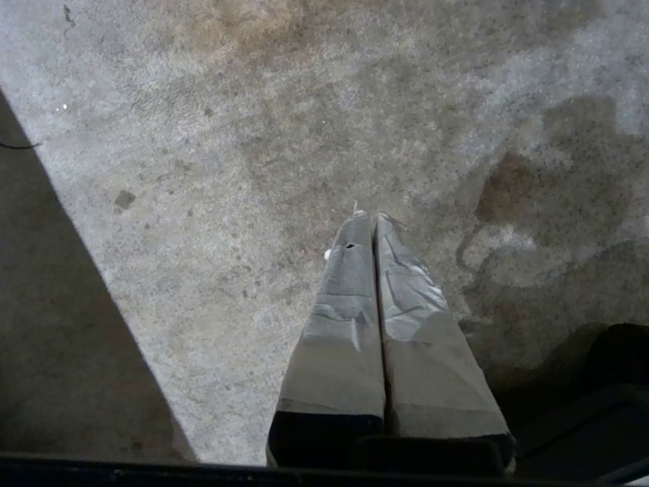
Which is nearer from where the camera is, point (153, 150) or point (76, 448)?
point (153, 150)

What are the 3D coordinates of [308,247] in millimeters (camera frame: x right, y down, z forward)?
(-18, 5, 493)

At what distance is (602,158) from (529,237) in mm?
108

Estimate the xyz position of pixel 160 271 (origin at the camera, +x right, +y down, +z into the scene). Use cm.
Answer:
(-19.0, 3.3, 50.8)

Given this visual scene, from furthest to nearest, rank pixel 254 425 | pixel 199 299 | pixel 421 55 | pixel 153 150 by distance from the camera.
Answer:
pixel 254 425 > pixel 199 299 > pixel 153 150 > pixel 421 55

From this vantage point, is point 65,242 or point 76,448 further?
point 76,448

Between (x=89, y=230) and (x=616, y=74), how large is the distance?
0.58 meters

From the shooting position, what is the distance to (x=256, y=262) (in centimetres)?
50.0

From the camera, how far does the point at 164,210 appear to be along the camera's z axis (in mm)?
490

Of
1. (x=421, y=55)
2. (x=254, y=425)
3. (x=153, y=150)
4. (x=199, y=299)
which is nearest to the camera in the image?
(x=421, y=55)

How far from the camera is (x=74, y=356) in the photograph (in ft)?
1.78

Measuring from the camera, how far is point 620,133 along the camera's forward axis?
17.74 inches

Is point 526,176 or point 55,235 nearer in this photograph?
point 526,176

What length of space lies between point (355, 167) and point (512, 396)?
32.8 cm

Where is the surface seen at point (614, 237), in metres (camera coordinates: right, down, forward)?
(0.318, -0.007, 0.478)

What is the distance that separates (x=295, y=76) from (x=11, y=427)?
0.57 m

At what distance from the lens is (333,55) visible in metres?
0.44

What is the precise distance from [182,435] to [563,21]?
637 millimetres

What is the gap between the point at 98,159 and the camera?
481 millimetres

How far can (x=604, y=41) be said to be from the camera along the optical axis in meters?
0.43

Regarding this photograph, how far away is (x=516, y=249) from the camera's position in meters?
0.49

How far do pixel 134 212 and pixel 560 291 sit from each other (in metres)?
0.49

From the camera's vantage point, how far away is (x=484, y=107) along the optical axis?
450 mm
